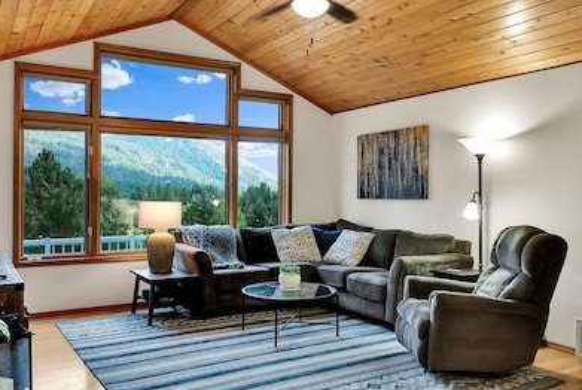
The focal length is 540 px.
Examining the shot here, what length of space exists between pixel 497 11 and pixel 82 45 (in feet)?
13.3

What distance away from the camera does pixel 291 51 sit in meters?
6.02

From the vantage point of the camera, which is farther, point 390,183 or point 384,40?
point 390,183

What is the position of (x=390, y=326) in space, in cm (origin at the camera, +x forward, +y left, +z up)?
(500, -93, -122)

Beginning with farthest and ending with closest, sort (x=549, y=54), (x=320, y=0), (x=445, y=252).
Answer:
(x=445, y=252) > (x=549, y=54) > (x=320, y=0)

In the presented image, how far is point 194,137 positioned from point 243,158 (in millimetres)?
685

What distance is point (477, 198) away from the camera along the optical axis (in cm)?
518

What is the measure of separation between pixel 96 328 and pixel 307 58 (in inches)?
140

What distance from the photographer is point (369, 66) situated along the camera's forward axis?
5714mm

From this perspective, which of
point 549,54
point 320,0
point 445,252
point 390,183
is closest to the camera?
point 320,0

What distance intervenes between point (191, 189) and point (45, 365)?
2.84 metres

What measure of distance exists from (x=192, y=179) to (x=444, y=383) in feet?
12.7

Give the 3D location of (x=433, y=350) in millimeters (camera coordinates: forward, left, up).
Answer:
(3642, -970, -1056)

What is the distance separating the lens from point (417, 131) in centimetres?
596

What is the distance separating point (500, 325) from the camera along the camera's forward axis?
3.61 meters

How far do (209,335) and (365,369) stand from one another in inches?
59.3

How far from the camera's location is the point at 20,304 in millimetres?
3179

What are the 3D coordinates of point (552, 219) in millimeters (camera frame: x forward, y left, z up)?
(4578, -2240, -211)

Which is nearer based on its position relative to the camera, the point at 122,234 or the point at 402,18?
the point at 402,18

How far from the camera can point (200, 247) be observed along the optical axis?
5739mm

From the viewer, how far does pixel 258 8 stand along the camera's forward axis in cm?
524

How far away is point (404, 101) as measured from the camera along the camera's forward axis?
6.21 m

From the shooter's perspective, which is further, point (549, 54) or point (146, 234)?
point (146, 234)
